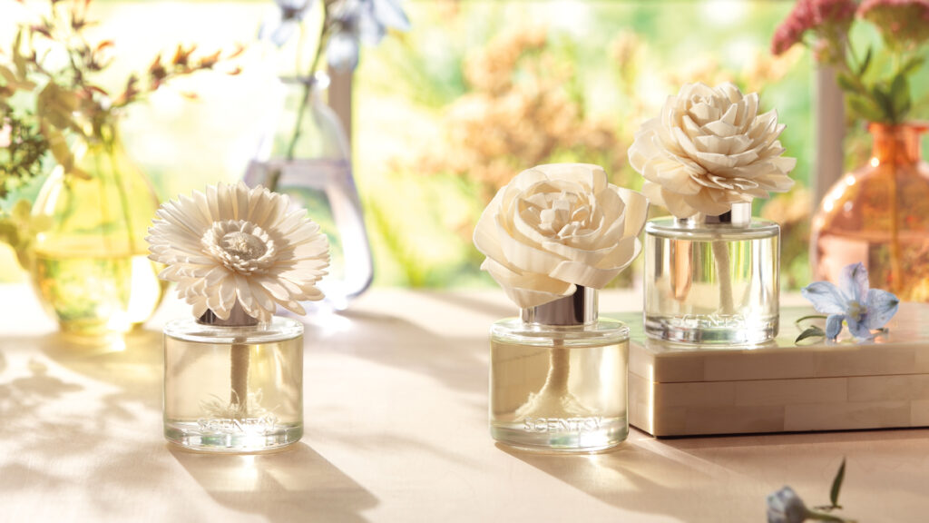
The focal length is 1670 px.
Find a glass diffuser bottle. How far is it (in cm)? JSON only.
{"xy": [560, 306], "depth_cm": 77.4}
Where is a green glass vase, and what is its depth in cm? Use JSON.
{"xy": [95, 241], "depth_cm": 102.5}
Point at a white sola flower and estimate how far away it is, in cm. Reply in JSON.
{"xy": [239, 251], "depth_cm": 76.4}
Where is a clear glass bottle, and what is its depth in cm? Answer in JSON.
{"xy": [318, 182], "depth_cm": 110.1}
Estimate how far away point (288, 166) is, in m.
1.098
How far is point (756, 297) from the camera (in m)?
0.825
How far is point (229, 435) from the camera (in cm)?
78.1
